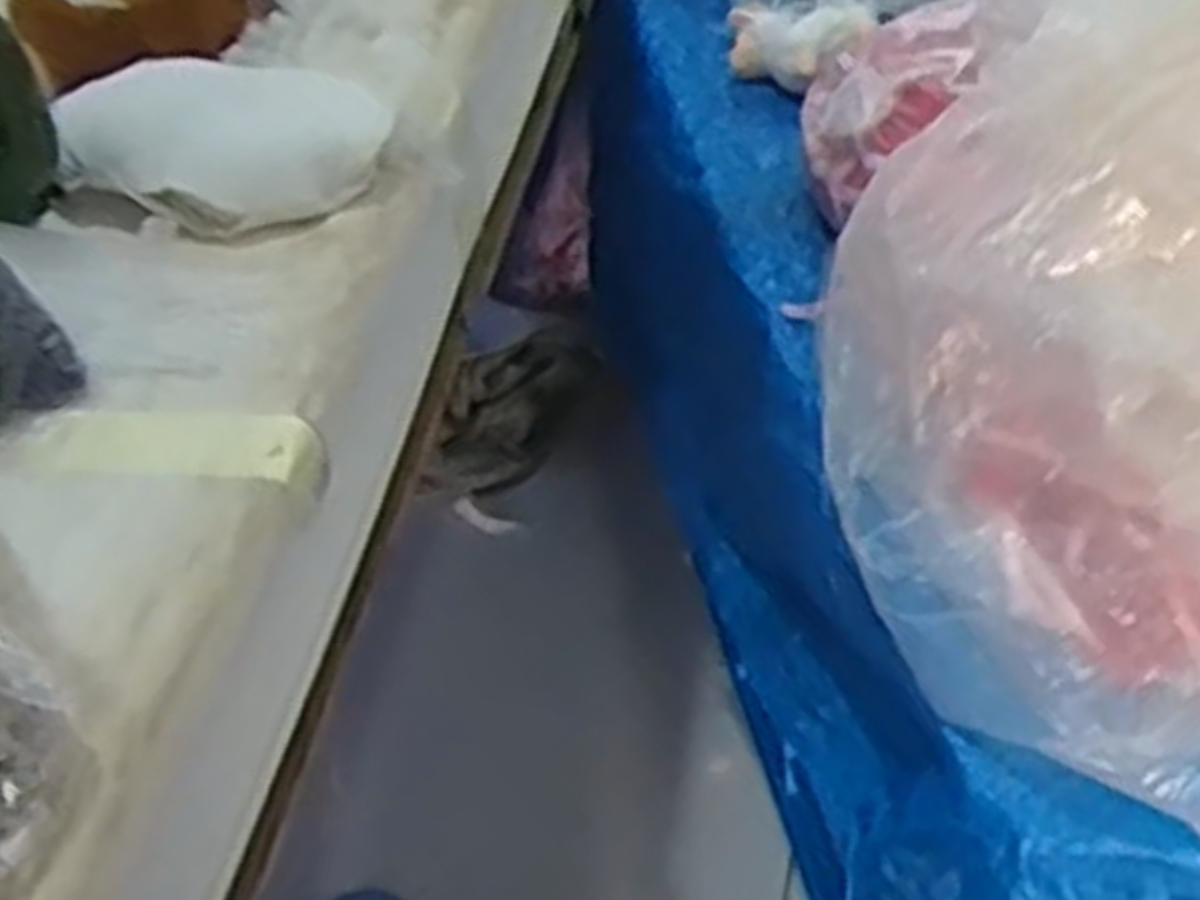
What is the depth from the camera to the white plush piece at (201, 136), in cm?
90.2
